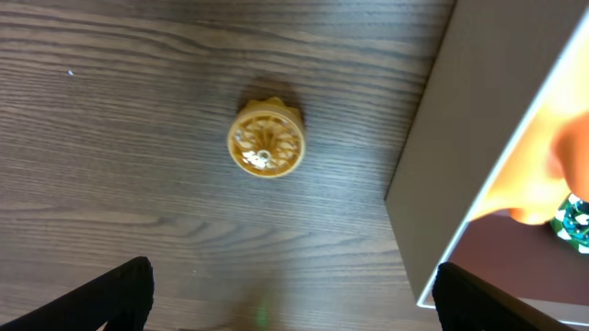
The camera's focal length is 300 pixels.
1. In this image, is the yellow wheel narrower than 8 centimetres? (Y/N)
Y
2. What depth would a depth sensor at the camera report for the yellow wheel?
19.0 centimetres
